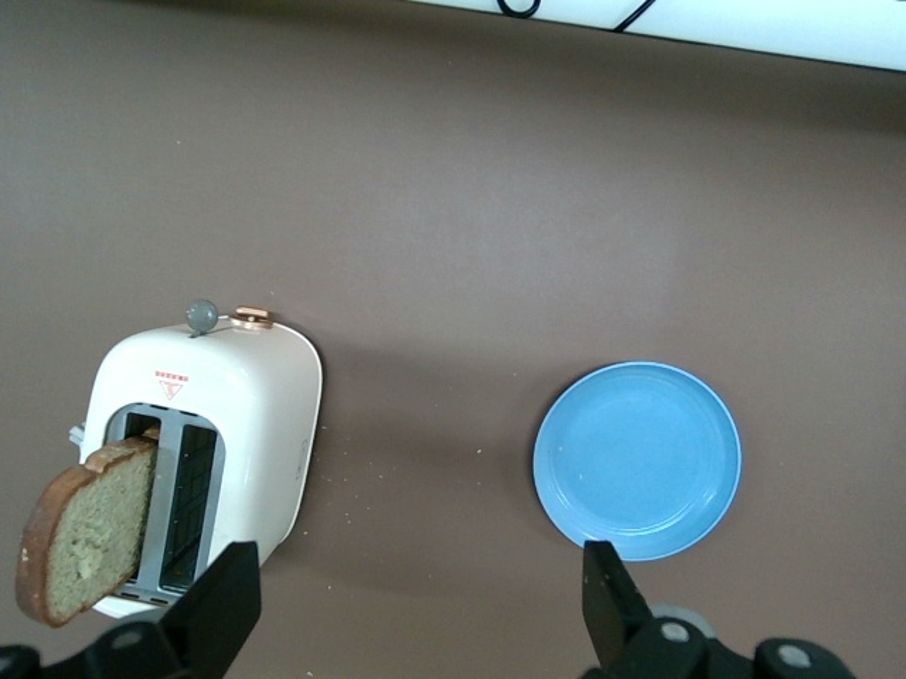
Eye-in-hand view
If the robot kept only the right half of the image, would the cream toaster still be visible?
No
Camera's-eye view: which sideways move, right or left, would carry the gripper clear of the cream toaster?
Right
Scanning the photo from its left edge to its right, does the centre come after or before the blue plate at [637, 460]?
Before
